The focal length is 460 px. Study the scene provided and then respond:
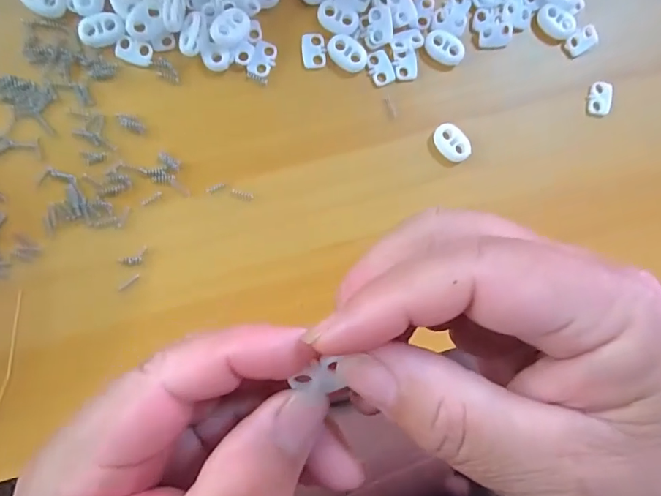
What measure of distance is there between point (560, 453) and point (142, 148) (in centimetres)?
22.3

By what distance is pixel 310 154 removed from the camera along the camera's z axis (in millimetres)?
247

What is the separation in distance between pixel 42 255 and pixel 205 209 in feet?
0.28

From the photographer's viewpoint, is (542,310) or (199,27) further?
(199,27)

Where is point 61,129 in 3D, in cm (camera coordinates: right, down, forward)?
(-13.6, -6.0, 23.5)

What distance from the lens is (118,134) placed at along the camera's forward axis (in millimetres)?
238

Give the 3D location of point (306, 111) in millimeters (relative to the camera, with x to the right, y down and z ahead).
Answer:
(-13, -73, 248)

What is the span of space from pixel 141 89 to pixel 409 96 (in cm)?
14.2

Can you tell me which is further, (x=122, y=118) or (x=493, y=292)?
(x=122, y=118)

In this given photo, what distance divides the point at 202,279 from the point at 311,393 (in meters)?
0.13

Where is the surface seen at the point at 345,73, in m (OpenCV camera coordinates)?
(0.008, -0.094, 0.250)

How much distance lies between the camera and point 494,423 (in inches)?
4.13

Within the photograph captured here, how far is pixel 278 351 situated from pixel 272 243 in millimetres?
131

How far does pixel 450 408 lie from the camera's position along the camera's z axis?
0.10m

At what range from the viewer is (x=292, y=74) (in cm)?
24.8

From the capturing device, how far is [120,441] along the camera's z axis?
10.8 centimetres

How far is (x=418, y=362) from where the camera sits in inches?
4.40

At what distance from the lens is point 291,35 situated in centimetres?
24.7

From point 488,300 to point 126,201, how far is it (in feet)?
0.65

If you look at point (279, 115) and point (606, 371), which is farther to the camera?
point (279, 115)

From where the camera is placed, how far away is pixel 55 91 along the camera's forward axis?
0.774 feet
